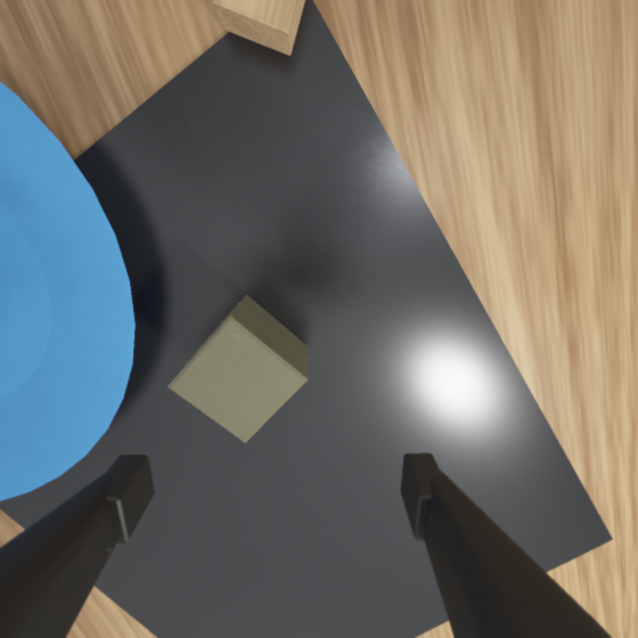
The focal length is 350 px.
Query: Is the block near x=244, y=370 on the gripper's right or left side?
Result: For the block near x=244, y=370, it's left.
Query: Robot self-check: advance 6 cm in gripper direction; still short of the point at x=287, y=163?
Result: Yes.
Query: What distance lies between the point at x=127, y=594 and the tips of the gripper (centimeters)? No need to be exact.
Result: Roughly 26 cm.
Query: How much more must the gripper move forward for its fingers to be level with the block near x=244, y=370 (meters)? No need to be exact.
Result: Close to 0.07 m.
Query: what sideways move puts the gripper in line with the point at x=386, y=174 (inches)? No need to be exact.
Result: Maybe 2 in right.
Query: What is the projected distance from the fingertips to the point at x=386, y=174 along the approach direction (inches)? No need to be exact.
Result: 5 in ahead.
